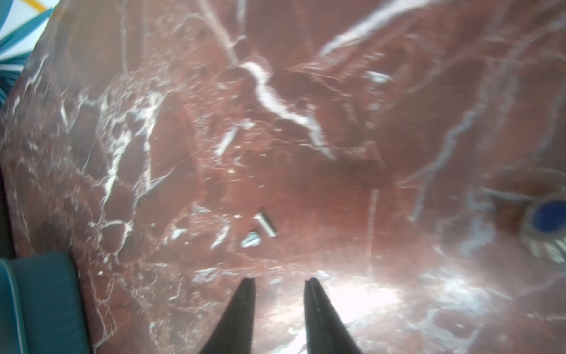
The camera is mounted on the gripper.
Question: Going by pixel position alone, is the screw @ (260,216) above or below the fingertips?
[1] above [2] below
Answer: [1] above

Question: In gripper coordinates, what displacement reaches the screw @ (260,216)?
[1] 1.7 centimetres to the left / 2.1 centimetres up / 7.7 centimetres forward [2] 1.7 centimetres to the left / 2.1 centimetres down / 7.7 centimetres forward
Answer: [2] 1.7 centimetres to the left / 2.1 centimetres down / 7.7 centimetres forward

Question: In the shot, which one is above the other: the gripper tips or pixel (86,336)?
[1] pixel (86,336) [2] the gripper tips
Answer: [2] the gripper tips

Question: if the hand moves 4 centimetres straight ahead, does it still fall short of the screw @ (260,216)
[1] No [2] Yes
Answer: [2] Yes

